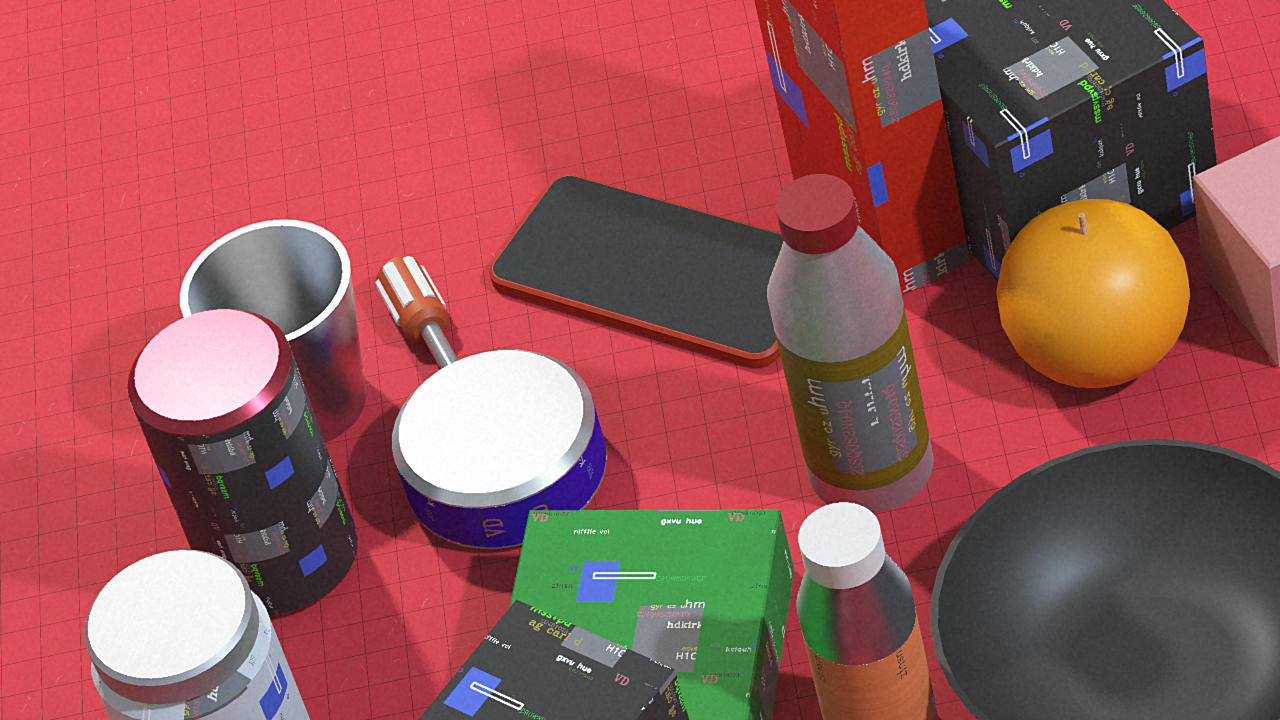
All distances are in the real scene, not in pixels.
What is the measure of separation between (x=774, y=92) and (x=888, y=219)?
0.292ft

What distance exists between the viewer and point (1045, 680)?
61.45 inches

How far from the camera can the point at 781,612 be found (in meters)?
1.60

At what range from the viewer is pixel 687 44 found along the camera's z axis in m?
1.84

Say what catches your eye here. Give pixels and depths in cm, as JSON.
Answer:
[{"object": "can", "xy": [498, 446], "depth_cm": 165.2}]

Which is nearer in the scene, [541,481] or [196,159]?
[541,481]

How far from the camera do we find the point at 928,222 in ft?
5.55

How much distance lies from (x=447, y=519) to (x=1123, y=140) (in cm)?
31.7

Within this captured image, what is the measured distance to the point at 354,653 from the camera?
5.374 ft

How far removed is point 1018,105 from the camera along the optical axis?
1.64 m

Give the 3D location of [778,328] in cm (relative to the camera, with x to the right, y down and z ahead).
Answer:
(5.4, -1.2, 157.7)

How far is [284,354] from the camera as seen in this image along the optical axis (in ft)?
5.21

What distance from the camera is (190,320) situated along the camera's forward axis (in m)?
1.61

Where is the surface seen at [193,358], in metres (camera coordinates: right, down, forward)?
(-0.175, -0.001, 1.593)

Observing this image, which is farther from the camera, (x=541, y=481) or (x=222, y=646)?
(x=541, y=481)

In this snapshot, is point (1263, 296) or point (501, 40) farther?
point (501, 40)

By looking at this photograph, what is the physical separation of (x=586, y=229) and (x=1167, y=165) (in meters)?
0.26

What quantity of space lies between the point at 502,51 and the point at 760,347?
0.791ft
